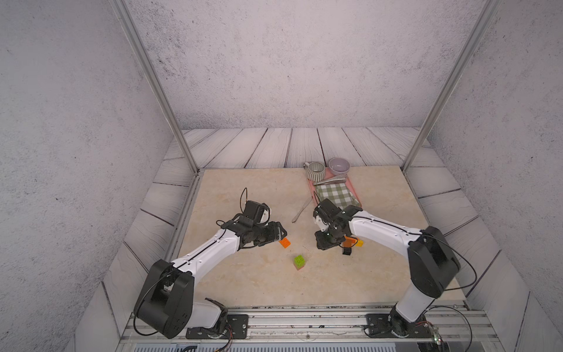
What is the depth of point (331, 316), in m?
0.778
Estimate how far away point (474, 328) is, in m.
0.739
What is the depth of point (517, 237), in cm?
66.1
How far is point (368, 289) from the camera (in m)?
0.829
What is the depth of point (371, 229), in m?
0.573
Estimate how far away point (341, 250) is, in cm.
92.6
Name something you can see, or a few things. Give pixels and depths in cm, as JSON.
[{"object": "small lime green brick", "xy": [299, 261], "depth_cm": 84.5}, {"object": "purple bowl", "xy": [338, 166], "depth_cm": 120.5}, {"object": "metal tongs", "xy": [336, 179], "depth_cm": 113.0}, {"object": "aluminium front rail", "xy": [459, 324], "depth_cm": 76.2}, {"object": "pink tray", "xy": [329, 176], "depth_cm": 118.6}, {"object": "ribbed grey cup", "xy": [315, 171], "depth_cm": 112.9}]
